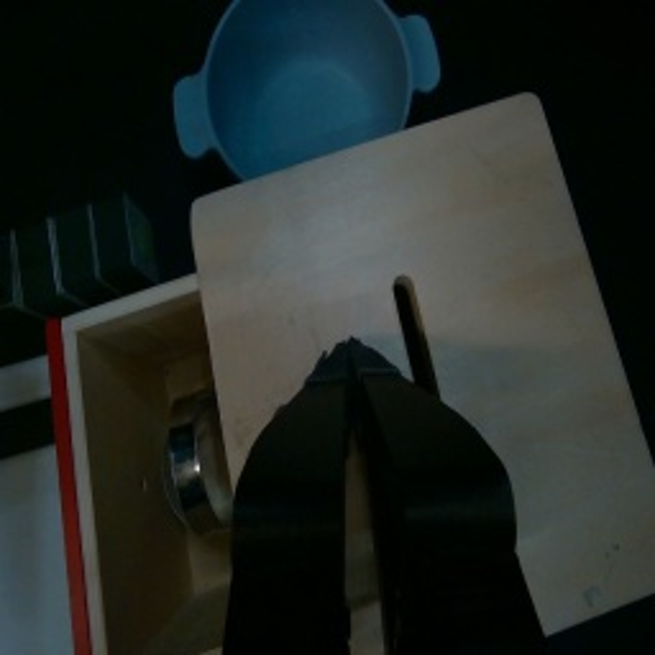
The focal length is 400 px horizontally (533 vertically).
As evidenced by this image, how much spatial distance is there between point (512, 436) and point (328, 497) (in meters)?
0.087

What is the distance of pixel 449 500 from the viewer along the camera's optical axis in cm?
7.1

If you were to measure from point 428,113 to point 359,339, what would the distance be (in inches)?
8.21

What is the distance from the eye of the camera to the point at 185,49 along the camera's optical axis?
0.975ft

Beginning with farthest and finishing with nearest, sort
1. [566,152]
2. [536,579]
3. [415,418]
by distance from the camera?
[566,152] > [536,579] > [415,418]

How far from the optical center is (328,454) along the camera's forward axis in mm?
82

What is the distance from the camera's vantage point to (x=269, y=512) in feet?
0.233

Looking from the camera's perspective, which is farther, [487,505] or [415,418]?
[415,418]

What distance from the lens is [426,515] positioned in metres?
0.071

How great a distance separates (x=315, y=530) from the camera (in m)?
0.071

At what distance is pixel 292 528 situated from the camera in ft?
0.232

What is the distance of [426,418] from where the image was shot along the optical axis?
3.63 inches

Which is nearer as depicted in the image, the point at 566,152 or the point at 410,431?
the point at 410,431

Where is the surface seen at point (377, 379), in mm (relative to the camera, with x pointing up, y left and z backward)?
(-11, -15, -113)

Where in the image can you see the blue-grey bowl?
(303, 93)

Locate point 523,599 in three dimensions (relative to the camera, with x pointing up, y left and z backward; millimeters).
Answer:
(-34, -33, -66)

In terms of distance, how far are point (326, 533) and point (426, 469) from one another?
0.021 meters
